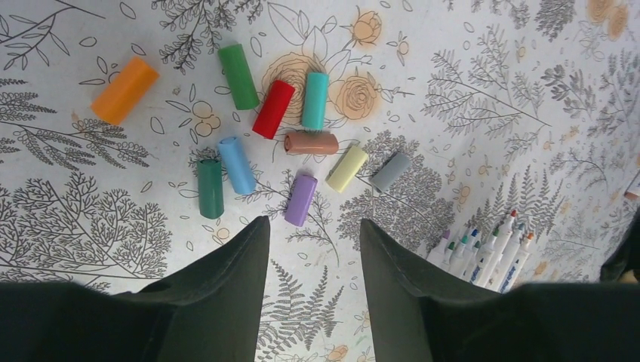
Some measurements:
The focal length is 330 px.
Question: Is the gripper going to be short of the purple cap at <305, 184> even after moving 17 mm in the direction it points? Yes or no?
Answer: Yes

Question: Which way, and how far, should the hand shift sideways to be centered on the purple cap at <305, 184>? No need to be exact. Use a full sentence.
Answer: Laterally, the purple cap at <305, 184> lies away from the gripper tips by 8 mm left.

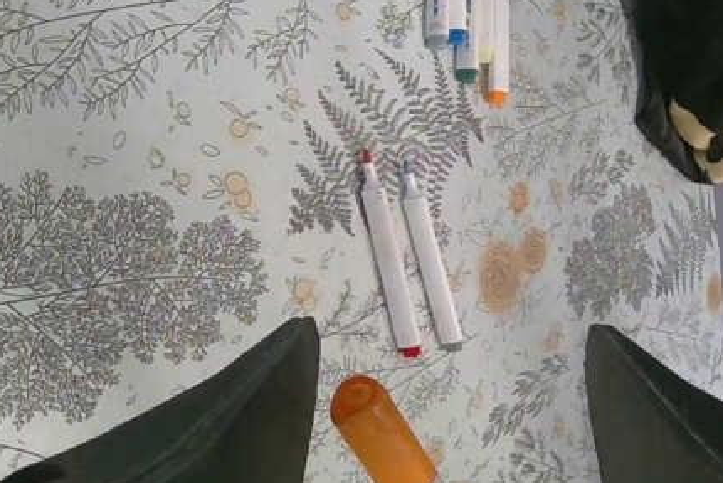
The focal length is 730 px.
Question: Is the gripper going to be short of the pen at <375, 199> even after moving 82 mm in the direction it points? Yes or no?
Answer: Yes

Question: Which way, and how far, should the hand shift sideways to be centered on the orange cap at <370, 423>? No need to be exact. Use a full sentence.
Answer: Laterally, the orange cap at <370, 423> lies away from the gripper tips by 17 mm left.

